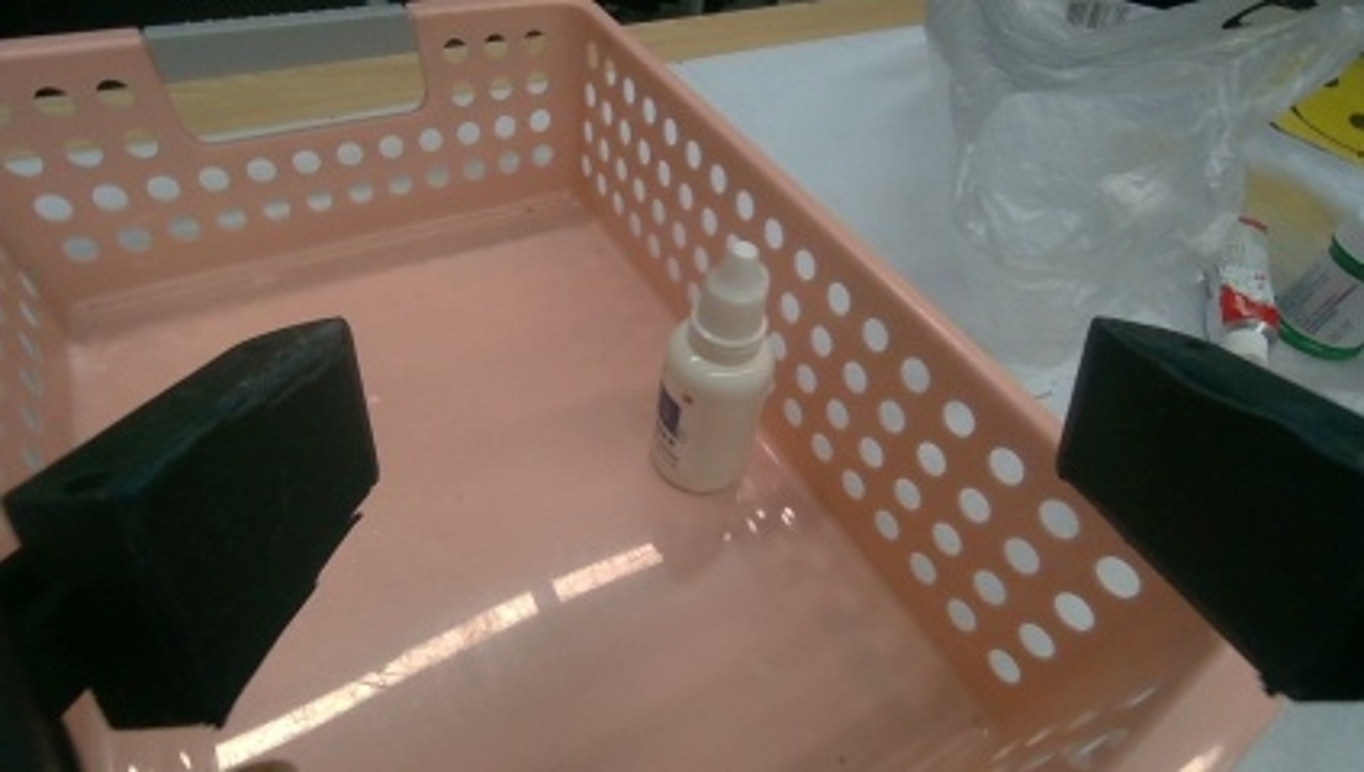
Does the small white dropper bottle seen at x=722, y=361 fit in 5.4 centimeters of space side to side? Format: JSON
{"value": true}
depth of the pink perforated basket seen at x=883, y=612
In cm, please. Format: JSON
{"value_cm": 20.0}
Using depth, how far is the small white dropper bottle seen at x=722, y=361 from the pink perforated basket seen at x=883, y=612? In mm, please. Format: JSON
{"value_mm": 88}
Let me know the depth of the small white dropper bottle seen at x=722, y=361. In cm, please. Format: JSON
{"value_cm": 18.1}
